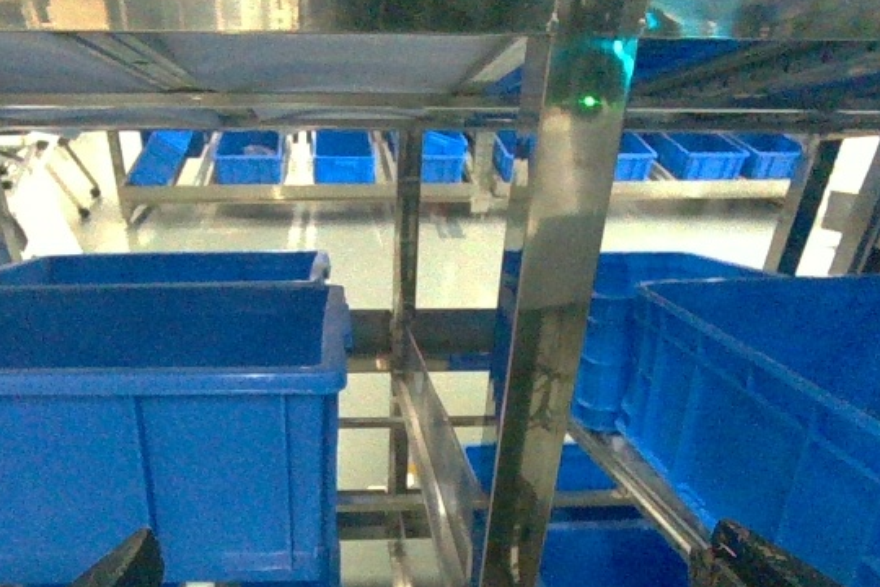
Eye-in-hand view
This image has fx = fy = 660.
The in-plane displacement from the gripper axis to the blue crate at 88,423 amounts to 20.2 centimetres left and 17.3 centimetres down.
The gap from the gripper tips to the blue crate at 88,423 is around 39.7 centimetres.
